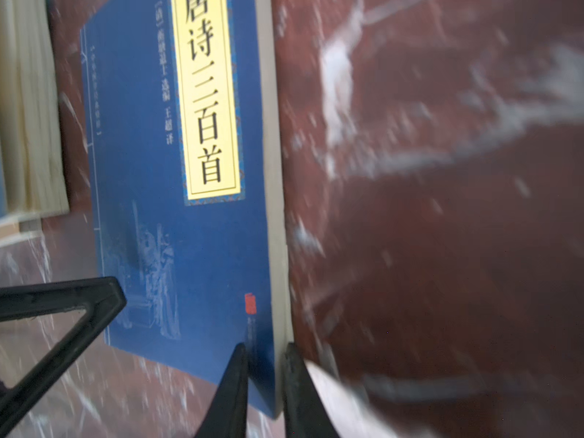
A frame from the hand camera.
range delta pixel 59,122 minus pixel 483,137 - 94mm
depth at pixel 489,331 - 79mm
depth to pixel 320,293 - 98mm
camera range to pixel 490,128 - 76mm
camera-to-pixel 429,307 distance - 85mm
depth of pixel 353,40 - 88mm
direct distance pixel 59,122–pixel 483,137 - 259mm
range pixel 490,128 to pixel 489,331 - 54mm
